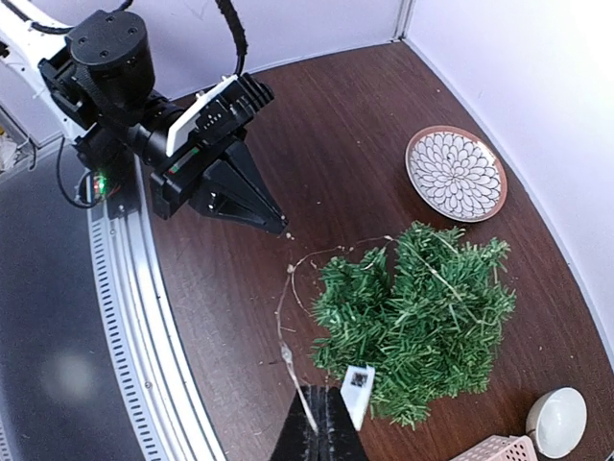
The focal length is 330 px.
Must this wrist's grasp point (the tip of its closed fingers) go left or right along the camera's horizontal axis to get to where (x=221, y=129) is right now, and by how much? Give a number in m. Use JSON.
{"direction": "left", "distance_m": 0.058}

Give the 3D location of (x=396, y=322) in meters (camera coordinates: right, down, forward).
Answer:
(0.060, 0.067, 0.219)

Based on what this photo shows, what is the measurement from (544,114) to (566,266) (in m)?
0.302

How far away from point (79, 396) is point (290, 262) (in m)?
0.433

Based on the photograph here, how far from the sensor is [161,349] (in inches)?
17.34

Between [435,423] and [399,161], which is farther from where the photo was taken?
[399,161]

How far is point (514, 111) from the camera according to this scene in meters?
0.562

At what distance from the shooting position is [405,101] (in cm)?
65.3

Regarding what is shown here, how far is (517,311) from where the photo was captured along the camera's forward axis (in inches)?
18.76

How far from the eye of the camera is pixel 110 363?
0.423m

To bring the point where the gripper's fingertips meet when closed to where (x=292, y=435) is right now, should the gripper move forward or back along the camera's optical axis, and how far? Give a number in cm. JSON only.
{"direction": "back", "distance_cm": 2.6}

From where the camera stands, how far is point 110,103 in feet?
0.668

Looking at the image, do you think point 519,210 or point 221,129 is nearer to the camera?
point 221,129

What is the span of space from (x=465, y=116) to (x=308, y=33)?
415 millimetres

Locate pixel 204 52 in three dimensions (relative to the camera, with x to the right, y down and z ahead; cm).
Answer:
(-23.8, -38.9, 62.5)

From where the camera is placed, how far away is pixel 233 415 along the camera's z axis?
409 millimetres

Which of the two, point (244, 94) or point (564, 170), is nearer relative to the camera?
point (244, 94)

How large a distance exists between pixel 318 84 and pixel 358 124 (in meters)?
0.137

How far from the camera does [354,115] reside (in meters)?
0.629

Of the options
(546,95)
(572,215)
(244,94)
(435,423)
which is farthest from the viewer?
(572,215)

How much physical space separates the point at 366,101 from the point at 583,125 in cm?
44.1

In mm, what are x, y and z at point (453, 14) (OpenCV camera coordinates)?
(325, -489, 590)

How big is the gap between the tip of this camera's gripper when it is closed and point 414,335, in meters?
0.147

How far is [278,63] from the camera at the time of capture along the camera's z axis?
2.375 ft

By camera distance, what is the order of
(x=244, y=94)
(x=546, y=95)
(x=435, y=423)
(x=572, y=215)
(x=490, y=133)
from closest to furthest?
(x=244, y=94)
(x=435, y=423)
(x=546, y=95)
(x=572, y=215)
(x=490, y=133)

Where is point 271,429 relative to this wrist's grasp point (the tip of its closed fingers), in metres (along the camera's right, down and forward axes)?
(-0.059, 0.234, 0.310)

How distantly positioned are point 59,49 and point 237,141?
0.705 ft
